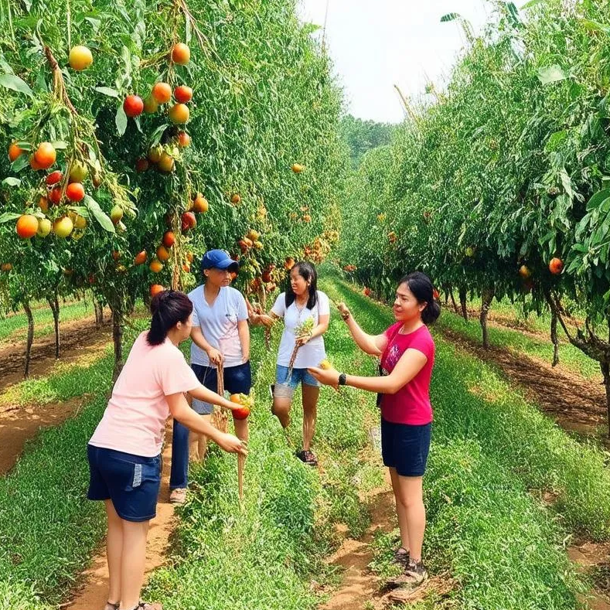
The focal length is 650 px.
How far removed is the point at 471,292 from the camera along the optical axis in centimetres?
1331

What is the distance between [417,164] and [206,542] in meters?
10.9

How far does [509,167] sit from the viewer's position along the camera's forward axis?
733 centimetres

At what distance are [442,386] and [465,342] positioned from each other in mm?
8536

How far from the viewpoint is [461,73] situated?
10.6m

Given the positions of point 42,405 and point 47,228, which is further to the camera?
point 42,405

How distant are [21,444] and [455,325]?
559 inches

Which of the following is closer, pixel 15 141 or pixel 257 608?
pixel 15 141

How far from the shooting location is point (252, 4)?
5010 mm

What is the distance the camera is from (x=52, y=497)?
16.4 ft

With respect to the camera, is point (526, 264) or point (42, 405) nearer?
point (526, 264)

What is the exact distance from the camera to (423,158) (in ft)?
43.4

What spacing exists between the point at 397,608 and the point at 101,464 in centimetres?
196

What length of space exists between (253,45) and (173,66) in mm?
2276

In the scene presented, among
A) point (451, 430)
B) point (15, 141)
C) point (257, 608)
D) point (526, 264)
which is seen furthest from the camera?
point (526, 264)

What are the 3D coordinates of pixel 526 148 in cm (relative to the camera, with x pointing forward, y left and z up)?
(693, -233, 164)

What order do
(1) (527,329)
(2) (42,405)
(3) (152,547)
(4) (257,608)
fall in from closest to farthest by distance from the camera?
1. (4) (257,608)
2. (3) (152,547)
3. (2) (42,405)
4. (1) (527,329)

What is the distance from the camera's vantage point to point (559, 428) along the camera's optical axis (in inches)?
298

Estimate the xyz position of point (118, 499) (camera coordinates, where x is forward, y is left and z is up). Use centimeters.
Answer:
(339, 98, -102)

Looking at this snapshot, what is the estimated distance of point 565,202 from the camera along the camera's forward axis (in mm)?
5527

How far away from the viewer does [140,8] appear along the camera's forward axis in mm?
2826

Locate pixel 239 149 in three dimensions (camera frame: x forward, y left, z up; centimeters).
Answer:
(532, 54, 127)

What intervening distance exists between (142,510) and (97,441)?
1.43ft
